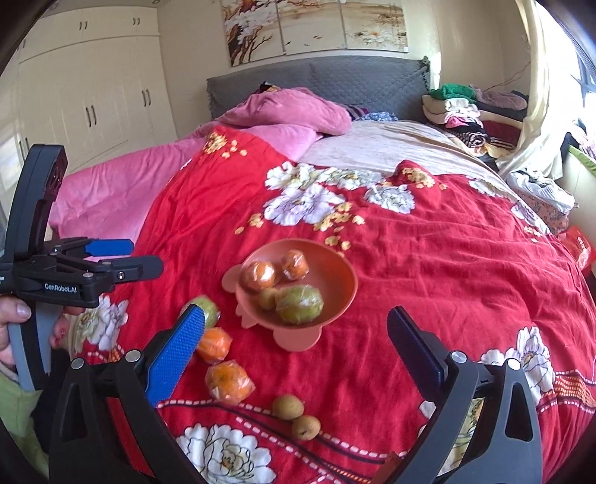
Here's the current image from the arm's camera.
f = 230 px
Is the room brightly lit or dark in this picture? It is brightly lit, with strong light coming in by the curtain on the right.
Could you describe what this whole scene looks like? This is a bedroom with a bed covered by red floral fabric, where some wrapped fruit and small brownish round items sit in and around a bowl. Black gripper parts fill the foreground, and a hand holds a similar device at the left. Behind are a grey headboard, stacked clothes, wall art and white cupboards.
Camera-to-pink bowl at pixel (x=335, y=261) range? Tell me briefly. It's about 11.4 inches away.
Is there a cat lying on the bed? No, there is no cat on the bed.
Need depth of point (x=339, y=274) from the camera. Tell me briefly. Roughly 10.9 inches from the viewpoint.
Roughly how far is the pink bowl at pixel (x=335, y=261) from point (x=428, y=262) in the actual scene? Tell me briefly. About 5.0 inches, straight-line.
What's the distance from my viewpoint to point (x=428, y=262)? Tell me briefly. Approximately 10.4 inches.
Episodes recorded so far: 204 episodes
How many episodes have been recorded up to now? 204 episodes
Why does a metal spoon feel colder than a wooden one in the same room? Metal conducts heat away from your hand faster than wood does.
